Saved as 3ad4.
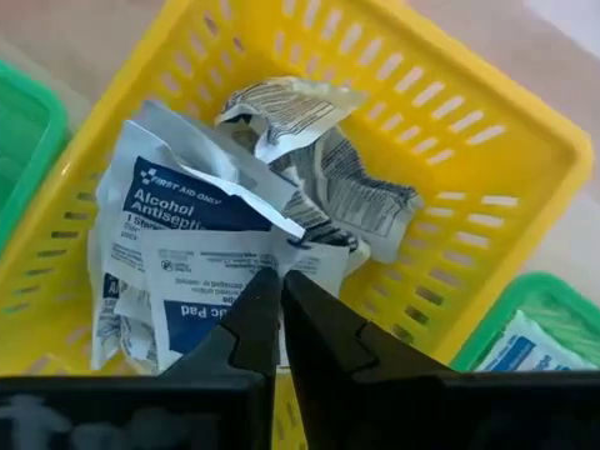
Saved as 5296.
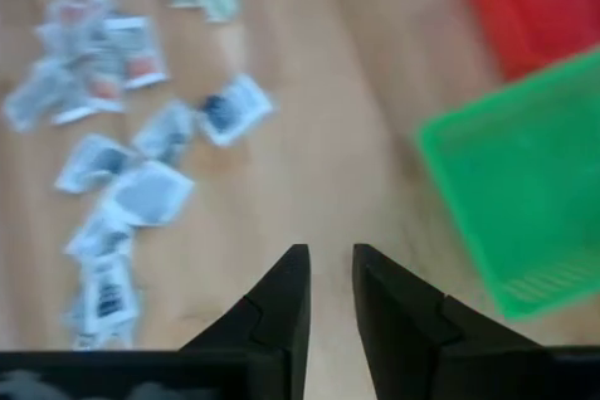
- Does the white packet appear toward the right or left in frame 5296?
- Left.
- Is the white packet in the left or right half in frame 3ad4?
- Right.
